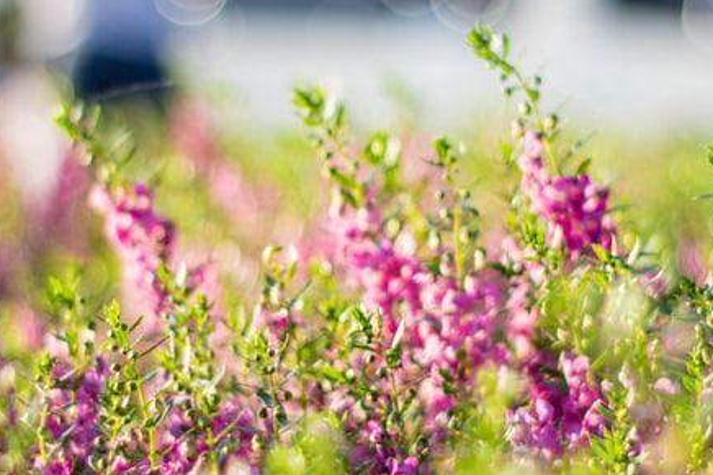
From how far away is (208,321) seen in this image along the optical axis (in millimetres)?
2888

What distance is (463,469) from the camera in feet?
7.53

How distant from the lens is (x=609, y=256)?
278 centimetres

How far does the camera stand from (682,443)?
8.51 ft

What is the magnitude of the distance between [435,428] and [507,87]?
0.63 m

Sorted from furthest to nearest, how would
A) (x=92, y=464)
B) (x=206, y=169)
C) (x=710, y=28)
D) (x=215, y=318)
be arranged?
(x=710, y=28) > (x=206, y=169) > (x=215, y=318) > (x=92, y=464)

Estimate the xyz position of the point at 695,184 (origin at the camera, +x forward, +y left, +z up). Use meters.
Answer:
(5.48, -1.12, 0.17)

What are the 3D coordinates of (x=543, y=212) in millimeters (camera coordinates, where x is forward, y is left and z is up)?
(3065, -345, 47)

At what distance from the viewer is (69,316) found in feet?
9.29

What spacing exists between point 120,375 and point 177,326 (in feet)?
0.49

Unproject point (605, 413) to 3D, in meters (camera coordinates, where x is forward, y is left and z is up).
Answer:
(2.76, -0.41, -0.29)

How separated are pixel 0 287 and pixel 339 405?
238 centimetres

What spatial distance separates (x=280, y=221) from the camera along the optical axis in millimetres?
5043

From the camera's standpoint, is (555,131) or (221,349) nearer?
(555,131)

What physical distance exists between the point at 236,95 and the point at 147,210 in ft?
10.2

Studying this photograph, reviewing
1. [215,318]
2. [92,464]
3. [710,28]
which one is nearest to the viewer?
[92,464]

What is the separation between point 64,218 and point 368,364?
300cm

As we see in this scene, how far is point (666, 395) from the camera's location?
113 inches

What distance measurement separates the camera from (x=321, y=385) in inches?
121

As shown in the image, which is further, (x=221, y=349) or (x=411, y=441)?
(x=221, y=349)

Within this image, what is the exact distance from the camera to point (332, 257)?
3.73 metres

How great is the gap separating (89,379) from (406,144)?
9.27ft
